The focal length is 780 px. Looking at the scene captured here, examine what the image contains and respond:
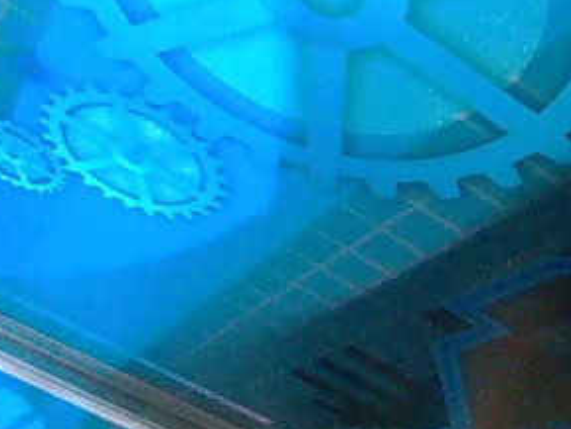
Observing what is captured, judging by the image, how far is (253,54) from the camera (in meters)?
0.381

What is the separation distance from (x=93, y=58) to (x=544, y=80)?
0.236 m

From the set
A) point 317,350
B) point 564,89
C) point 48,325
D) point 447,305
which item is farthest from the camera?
point 48,325

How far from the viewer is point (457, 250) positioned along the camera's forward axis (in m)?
0.460

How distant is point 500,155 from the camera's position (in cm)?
38.3

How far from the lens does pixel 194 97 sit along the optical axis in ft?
1.391

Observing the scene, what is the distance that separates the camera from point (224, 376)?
75.4cm

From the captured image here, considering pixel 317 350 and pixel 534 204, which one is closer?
pixel 534 204

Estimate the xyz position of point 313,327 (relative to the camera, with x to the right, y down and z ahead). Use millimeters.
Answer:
(22, 88, 608)

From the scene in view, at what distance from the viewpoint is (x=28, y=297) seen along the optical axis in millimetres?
744

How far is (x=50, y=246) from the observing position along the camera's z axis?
2.085ft

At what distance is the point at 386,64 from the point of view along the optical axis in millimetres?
358

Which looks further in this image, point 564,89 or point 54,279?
point 54,279

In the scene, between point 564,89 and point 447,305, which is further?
point 447,305

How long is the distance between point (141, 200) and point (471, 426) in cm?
34.9

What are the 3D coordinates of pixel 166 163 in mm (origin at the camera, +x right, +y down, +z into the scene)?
(-73, -32, 484)

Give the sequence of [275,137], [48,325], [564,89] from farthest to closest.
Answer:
[48,325]
[275,137]
[564,89]

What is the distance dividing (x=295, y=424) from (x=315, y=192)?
0.412 metres

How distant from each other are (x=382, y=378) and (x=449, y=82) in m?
0.350

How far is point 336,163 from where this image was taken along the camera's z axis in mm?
430

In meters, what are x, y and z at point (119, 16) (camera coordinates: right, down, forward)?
(-0.083, -0.099, 0.389)

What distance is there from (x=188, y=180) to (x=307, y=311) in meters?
0.156

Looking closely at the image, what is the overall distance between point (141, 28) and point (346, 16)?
111 millimetres
